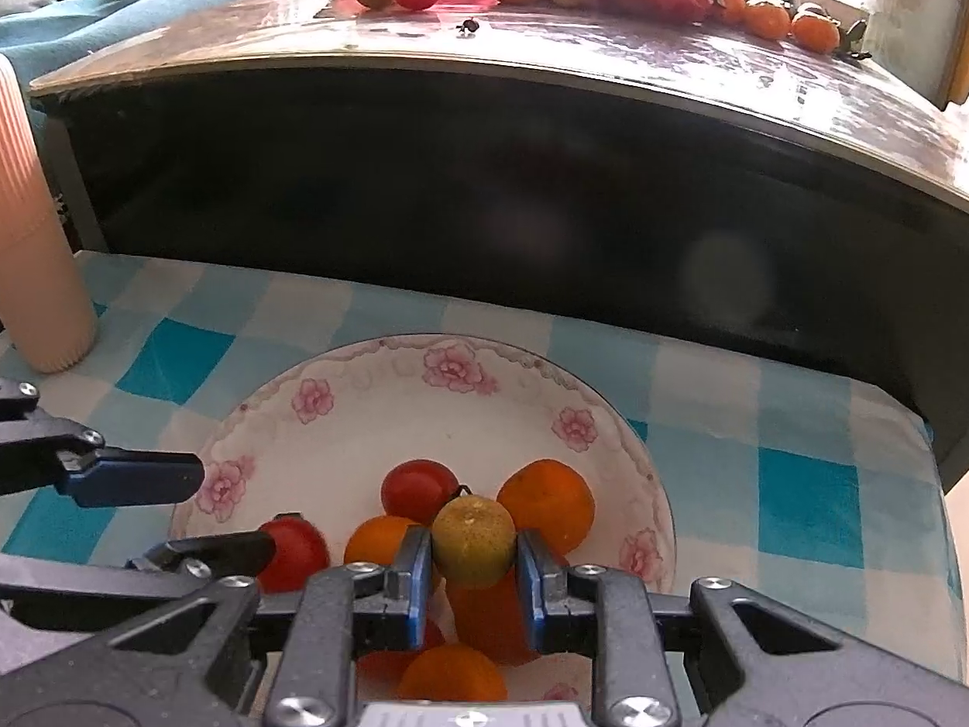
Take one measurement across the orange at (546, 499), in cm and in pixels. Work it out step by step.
Real size ≈ 3.4 cm
Opposite edges: (510, 477), (590, 527)
Size in the image = √((590 - 510)² + (527 - 477)²) = 94 px
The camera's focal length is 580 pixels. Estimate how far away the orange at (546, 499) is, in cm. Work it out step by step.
Distance from the camera = focal length × real size / size in the image = 580 × 3.4 / 94 = 21.0 cm
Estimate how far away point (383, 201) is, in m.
0.271
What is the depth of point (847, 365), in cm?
26.0
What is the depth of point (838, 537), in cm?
21.7
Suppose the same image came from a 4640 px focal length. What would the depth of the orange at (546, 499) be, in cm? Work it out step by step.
Distance from the camera = focal length × real size / size in the image = 4640 × 3.4 / 94 = 167.8 cm
